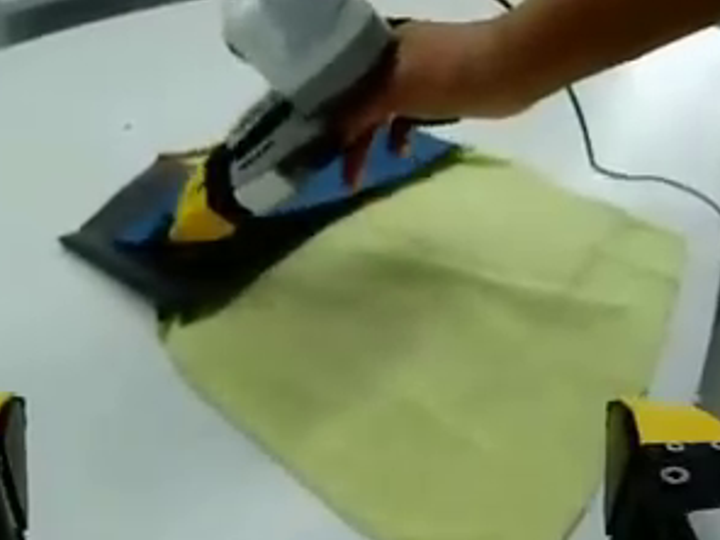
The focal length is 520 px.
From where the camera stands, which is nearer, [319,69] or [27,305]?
[319,69]

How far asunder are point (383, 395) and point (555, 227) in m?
0.23

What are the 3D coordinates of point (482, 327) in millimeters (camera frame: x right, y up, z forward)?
(78, -38, 324)

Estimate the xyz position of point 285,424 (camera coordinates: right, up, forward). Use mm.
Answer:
(-37, -82, 262)

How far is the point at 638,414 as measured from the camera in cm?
10.4

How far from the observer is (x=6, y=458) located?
0.268ft

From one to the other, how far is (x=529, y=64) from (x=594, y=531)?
0.24 meters

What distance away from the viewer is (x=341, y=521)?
223mm

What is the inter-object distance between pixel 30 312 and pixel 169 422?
137 millimetres

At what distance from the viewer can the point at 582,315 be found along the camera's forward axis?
0.34 metres

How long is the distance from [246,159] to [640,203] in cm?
38.2

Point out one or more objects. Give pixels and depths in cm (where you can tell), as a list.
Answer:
- yellow-green template cloth (448, 349): 30.8 cm
- dark grey garment (173, 251)
- cable (623, 176)

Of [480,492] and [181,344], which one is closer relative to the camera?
[480,492]

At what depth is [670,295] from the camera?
1.145 feet

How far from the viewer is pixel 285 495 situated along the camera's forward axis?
0.23m

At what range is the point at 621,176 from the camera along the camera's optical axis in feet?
1.62

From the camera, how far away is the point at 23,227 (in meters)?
0.37
